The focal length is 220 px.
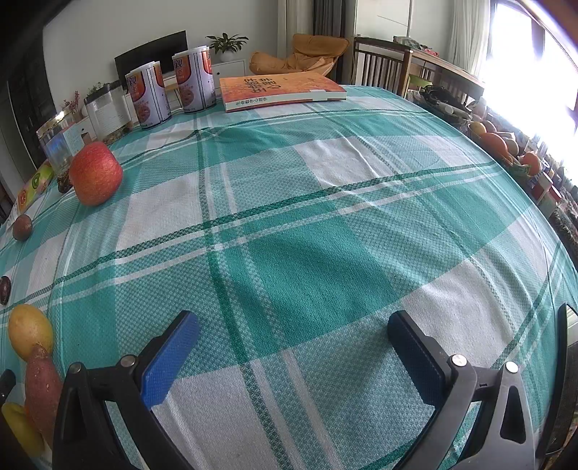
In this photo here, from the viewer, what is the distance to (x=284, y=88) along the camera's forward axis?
0.959 ft

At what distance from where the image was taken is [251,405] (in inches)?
3.35

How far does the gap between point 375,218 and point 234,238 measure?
10.0 cm

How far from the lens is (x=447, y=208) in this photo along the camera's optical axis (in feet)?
0.533

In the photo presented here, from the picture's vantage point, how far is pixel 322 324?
0.360 feet

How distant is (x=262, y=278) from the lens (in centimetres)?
12.5

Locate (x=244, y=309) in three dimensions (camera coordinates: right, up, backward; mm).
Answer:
(-26, -33, -115)

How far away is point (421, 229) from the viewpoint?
0.147 metres

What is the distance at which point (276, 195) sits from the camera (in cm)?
16.6

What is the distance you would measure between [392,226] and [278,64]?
196.7cm

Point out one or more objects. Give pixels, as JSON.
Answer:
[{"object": "dark fruit", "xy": [4, 289]}]

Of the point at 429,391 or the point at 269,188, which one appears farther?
the point at 269,188

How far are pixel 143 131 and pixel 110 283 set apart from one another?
1.035 ft

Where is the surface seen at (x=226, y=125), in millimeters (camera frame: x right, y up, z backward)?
(-87, 162, -252)

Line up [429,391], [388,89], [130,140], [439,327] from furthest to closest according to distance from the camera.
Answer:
1. [388,89]
2. [130,140]
3. [439,327]
4. [429,391]

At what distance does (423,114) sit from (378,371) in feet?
1.473

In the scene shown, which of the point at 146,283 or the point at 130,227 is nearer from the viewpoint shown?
the point at 146,283

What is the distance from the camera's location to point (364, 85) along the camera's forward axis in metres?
1.622
